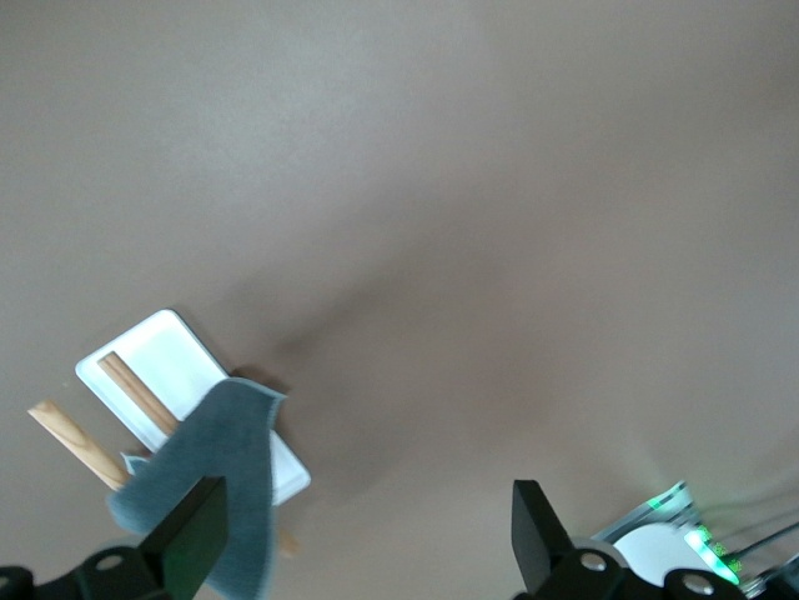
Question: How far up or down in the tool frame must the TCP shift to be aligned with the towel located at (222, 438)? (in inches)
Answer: Down by 2 inches.

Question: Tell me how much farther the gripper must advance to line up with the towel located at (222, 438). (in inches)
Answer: 8 inches.

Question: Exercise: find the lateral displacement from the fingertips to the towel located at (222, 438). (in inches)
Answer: Left by 5 inches.

